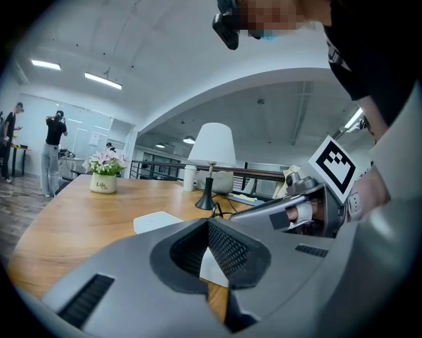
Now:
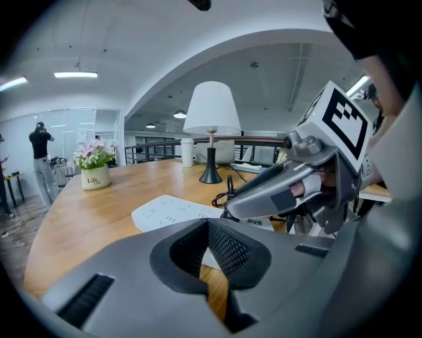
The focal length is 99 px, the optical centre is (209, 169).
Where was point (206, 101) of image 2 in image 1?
[209, 140]
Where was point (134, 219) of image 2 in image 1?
[135, 225]
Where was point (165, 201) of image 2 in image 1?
[163, 216]
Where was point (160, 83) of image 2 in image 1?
[176, 109]
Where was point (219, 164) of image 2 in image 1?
[217, 193]
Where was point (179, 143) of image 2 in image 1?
[183, 167]
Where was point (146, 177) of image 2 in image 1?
[148, 194]
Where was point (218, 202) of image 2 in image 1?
hidden
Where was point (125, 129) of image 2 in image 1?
[136, 144]
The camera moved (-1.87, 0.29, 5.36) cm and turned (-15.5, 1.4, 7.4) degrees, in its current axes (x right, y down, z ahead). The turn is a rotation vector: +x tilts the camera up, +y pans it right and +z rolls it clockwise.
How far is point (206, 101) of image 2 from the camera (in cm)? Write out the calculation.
Match in image 1: (209, 140)
Lens distortion: too large to triangulate
Depth ≈ 26.9 cm
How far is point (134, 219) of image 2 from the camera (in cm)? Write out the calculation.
Match in image 1: (135, 225)
Lens distortion: too large to triangulate
Depth ≈ 13.0 cm
